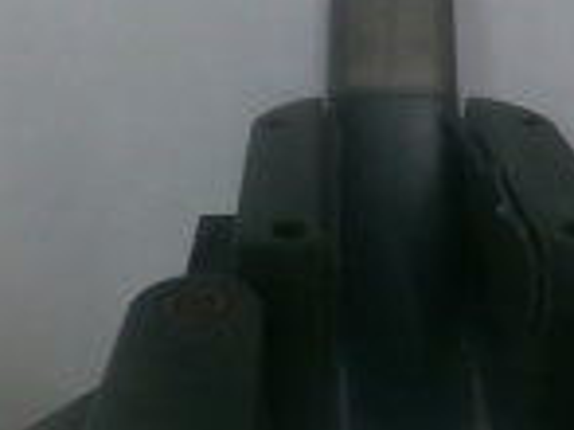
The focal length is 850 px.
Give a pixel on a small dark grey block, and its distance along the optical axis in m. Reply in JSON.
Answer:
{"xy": [392, 68], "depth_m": 0.090}

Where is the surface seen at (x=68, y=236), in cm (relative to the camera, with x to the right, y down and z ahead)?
(-3.0, 0.3, 12.0)

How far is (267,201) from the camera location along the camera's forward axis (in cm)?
7.9

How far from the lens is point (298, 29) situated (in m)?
0.116

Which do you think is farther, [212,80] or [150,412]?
[212,80]

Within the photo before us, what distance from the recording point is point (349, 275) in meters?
0.091

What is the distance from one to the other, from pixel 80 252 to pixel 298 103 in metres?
0.040

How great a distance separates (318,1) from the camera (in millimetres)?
116

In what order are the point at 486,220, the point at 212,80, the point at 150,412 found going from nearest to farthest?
the point at 150,412
the point at 486,220
the point at 212,80

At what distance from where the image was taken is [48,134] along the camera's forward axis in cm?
12.1

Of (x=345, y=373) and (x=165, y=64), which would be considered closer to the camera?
(x=345, y=373)

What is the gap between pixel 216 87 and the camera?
0.118 metres

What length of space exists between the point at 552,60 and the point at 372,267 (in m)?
0.043

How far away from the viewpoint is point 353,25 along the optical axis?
0.090 meters

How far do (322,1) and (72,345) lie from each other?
0.192ft

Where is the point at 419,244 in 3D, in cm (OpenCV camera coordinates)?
(1.4, 0.3, 9.0)

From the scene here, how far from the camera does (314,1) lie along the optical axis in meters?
0.116

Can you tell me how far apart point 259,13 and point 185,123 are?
18 mm
